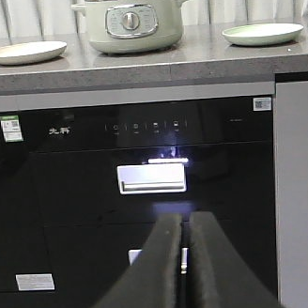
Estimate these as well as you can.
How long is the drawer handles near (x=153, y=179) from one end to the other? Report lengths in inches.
6.5 in.

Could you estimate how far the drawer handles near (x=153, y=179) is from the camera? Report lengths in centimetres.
113.4 cm.

